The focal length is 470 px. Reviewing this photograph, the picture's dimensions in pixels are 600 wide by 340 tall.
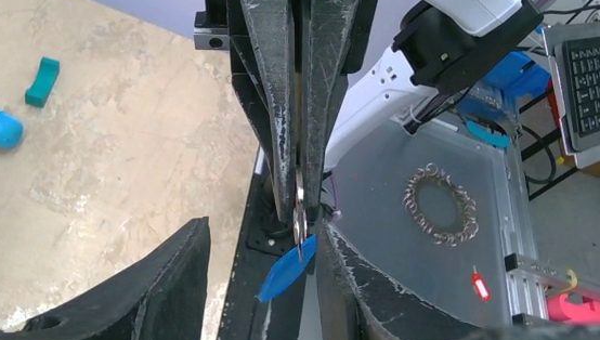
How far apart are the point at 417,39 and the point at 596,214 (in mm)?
2513

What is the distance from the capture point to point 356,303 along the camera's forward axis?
3.27 inches

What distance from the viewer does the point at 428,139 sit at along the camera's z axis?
0.981 meters

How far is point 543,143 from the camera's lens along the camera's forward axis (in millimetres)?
2193

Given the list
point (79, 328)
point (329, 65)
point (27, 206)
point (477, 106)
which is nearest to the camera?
point (79, 328)

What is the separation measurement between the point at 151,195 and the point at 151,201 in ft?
0.035

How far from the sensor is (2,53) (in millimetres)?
690

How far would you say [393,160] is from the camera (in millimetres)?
909

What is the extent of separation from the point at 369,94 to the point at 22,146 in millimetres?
484

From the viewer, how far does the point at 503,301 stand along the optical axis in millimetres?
854

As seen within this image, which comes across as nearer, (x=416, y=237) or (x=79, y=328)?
(x=79, y=328)

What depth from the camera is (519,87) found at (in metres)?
1.156

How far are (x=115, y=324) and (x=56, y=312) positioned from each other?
0.014 m

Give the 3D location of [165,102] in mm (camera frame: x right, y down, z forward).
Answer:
(-227, -114, 770)

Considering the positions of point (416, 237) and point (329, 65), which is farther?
point (416, 237)

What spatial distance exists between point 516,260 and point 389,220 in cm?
26.8

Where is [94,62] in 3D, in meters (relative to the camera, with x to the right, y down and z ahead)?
(-0.340, -0.178, 0.751)

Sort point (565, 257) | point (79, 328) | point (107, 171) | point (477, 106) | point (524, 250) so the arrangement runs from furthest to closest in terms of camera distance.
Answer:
point (565, 257), point (477, 106), point (524, 250), point (107, 171), point (79, 328)

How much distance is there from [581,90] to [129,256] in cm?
64.9

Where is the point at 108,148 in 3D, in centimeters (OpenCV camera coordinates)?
(-28.8, -3.2, 69.0)

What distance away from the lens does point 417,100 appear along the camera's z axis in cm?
53.3

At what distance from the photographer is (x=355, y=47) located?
20.6 cm

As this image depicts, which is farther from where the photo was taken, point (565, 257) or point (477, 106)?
point (565, 257)
